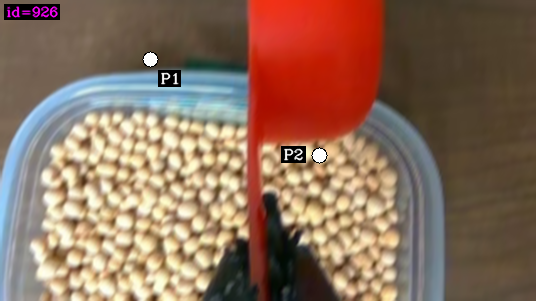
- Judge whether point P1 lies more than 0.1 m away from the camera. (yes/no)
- Yes.
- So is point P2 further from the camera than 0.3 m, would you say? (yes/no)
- No.
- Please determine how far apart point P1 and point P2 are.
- 0.110 m
